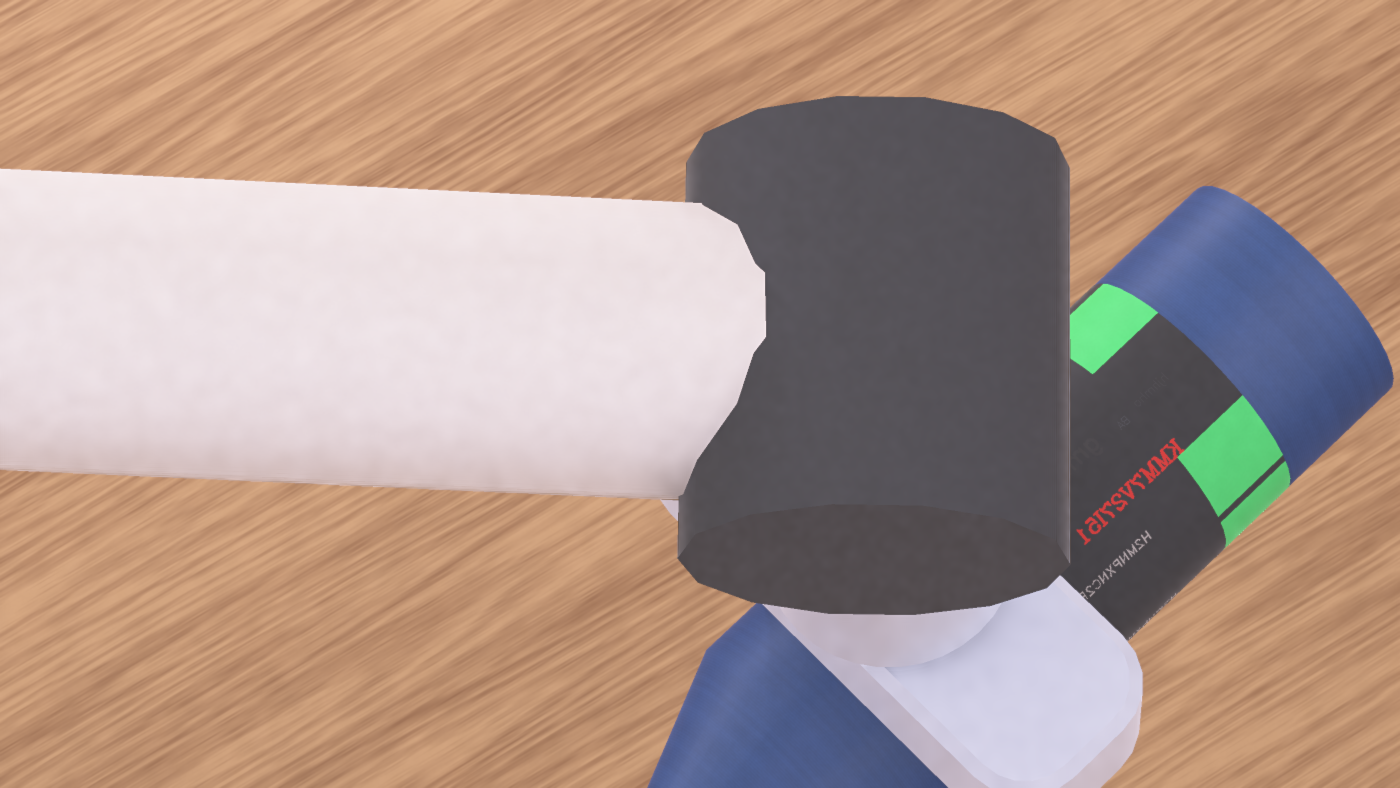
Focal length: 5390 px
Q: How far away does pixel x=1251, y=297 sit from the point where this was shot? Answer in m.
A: 1.43 m.
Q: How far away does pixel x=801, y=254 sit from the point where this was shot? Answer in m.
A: 1.17 m.
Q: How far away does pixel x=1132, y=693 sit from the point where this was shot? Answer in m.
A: 1.33 m.
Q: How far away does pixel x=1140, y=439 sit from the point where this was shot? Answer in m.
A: 1.42 m.
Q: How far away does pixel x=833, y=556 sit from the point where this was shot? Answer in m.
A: 1.18 m.
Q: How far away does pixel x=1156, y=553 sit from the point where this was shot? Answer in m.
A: 1.43 m.
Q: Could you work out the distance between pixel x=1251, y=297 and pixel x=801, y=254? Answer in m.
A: 0.29 m.
